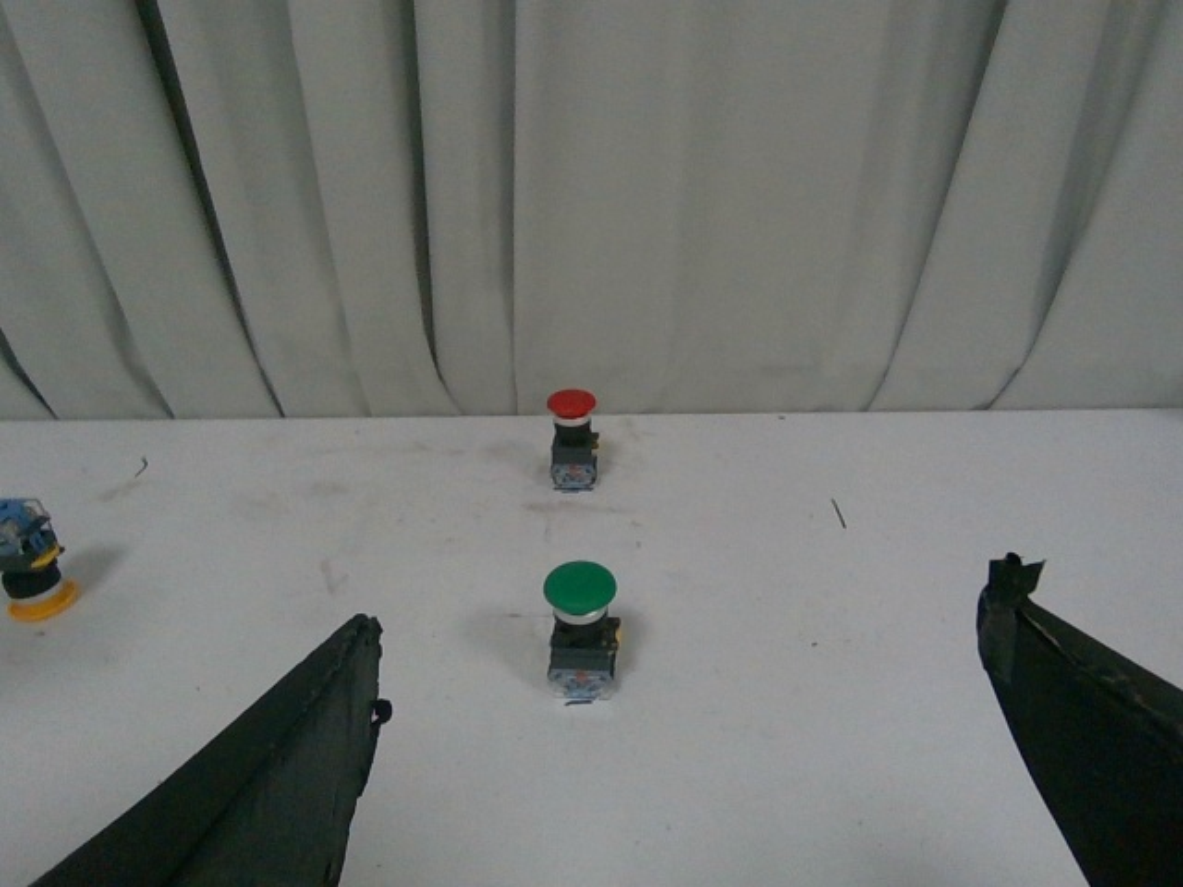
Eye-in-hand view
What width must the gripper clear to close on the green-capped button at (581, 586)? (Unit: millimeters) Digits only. 36
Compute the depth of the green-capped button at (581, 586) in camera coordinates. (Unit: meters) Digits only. 0.387
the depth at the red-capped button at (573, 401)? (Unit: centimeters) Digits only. 57.6
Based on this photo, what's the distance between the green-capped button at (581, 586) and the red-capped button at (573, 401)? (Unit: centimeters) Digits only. 21.9
